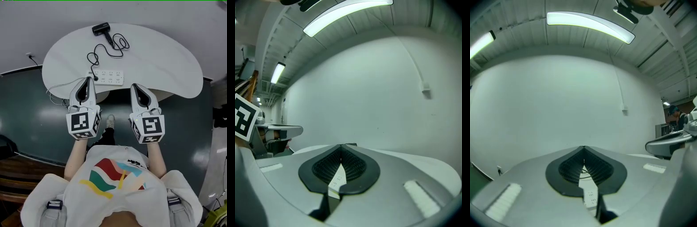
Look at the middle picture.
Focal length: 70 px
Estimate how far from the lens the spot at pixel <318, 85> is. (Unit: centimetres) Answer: 102.5 centimetres.
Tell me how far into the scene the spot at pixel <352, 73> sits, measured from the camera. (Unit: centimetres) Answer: 76.8 centimetres.
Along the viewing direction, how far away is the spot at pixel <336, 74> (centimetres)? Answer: 88.0 centimetres.
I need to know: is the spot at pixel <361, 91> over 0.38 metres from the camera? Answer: Yes.
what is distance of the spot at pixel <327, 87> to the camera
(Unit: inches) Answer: 36.8 inches.
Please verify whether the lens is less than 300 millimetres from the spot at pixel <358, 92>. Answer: No.
